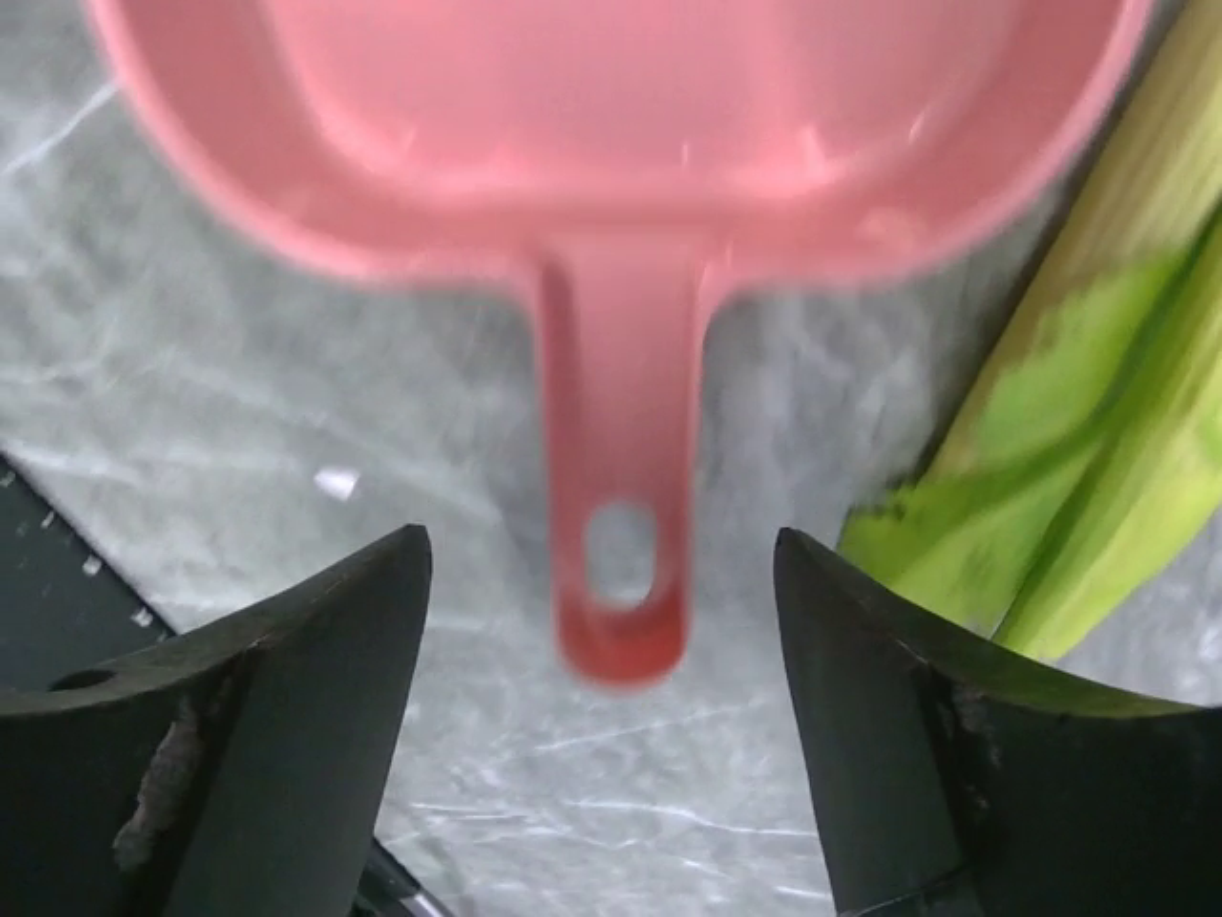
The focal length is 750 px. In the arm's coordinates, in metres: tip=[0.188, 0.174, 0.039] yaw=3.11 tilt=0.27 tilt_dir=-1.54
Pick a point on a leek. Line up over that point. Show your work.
Leek: at (1068, 440)
Spot straight below the gripper: (599, 533)
Gap right in the image ≈ 0.088 m
Gap up in the image ≈ 0.023 m
Image right, in the arm's axes = (cos(yaw), sin(yaw)) = (cos(3.11), sin(3.11)) = (-1.000, 0.032)
Image up, in the arm's axes = (-sin(yaw), cos(yaw)) = (-0.032, -1.000)
Move = gap right × image right + gap up × image up = 0.088 × (-1.000, 0.032) + 0.023 × (-0.032, -1.000) = (-0.089, -0.020) m
Target = tip + move = (0.188, 0.174) + (-0.089, -0.020) = (0.099, 0.154) m
Length of the move = √((-0.089)² + (-0.020)²) = 0.091 m
Already lined up (within 0.02 m)? 0.091 ≥ 0.02, so no
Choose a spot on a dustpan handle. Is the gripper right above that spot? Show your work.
Dustpan handle: at (621, 440)
Spot straight below the gripper: (599, 533)
Gap right in the image ≈ 0.004 m
Gap up in the image ≈ 0.022 m
Image right, in the arm's axes = (cos(yaw), sin(yaw)) = (cos(3.11), sin(3.11)) = (-1.000, 0.032)
Image up, in the arm's axes = (-sin(yaw), cos(yaw)) = (-0.032, -1.000)
Move = gap right × image right + gap up × image up = 0.004 × (-1.000, 0.032) + 0.022 × (-0.032, -1.000) = (-0.005, -0.022) m
Target = tip + move = (0.188, 0.174) + (-0.005, -0.022) = (0.183, 0.152) m
Length of the move = √((-0.005)² + (-0.022)²) = 0.023 m
Lined up (within 0.02 m)? 0.023 ≥ 0.02, so no
